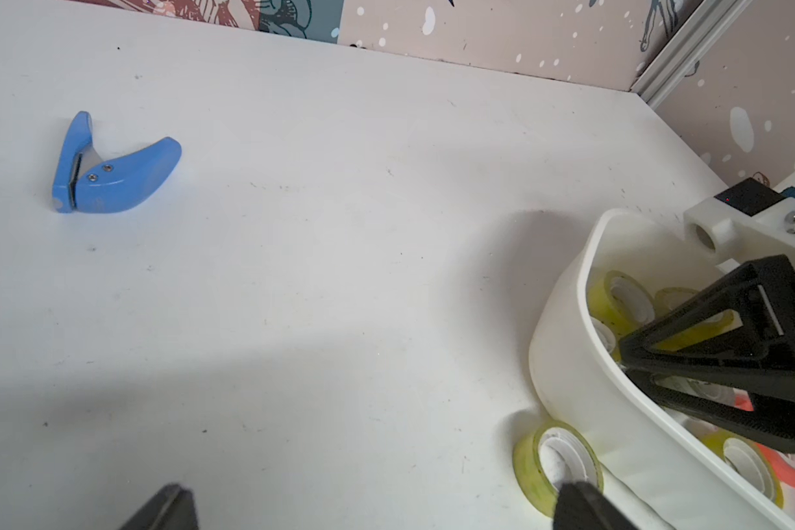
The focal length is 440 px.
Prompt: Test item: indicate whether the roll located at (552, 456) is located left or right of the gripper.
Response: From what I can see, right.

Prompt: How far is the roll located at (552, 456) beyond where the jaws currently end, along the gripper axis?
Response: 107 millimetres along the approach axis.

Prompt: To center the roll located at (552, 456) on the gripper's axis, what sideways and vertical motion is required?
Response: It's 97 millimetres right and 117 millimetres down in the gripper's frame.

